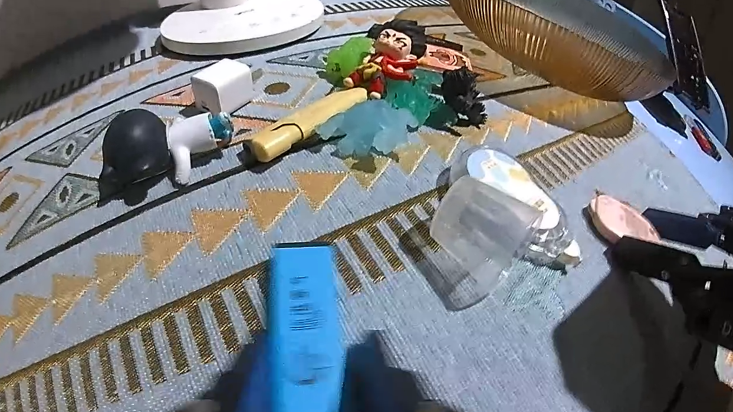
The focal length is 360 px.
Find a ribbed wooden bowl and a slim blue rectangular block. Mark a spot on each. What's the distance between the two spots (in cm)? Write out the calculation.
Ribbed wooden bowl: at (555, 33), depth ≈ 17.6 cm
Slim blue rectangular block: at (306, 349), depth ≈ 11.1 cm
Offset in the image plane ≈ 24.6 cm
Depth offset = 17.6 - 11.1 = 6.5 cm
Distance = √(offset in the image plane² + depth offset²) = √(24.6² + 6.5²) = 25.4 cm
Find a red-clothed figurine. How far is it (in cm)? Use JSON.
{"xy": [401, 38], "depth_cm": 18.9}
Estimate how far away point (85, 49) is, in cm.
29.1
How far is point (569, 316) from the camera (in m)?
0.133
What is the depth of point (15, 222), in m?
0.163
